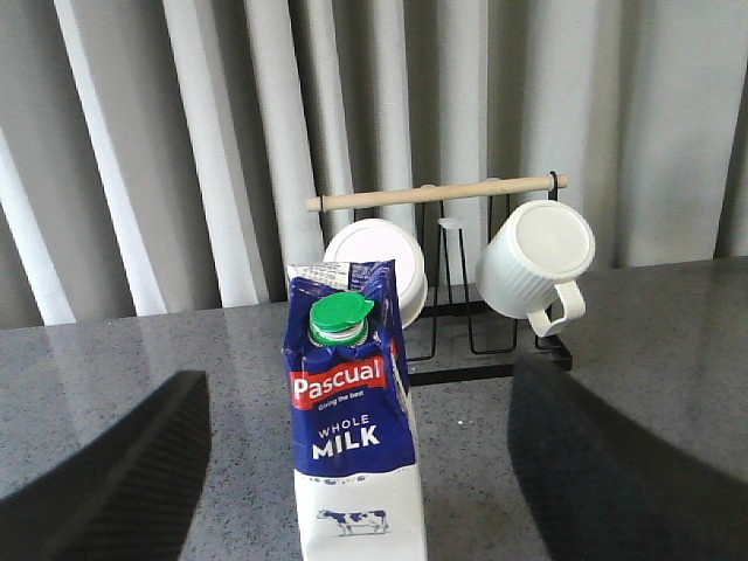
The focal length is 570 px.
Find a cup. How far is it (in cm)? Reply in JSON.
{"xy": [531, 263], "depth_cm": 46.4}
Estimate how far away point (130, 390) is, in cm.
57.2
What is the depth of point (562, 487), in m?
0.09
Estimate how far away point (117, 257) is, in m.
0.73
